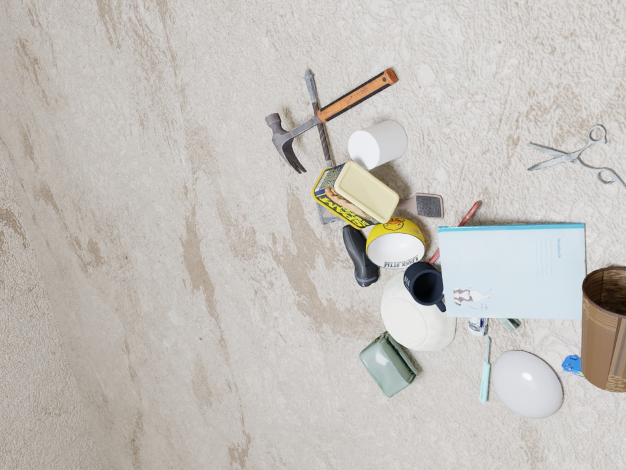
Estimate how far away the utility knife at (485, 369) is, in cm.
122.8
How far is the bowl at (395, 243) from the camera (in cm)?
119.4
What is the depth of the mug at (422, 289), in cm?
116.8
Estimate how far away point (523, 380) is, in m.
1.145
